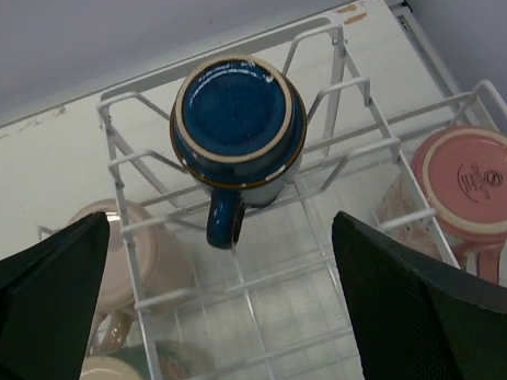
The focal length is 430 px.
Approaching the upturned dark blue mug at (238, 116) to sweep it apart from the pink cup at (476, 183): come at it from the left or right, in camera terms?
Right.
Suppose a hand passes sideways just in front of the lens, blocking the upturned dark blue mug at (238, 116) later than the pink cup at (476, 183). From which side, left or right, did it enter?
Right.
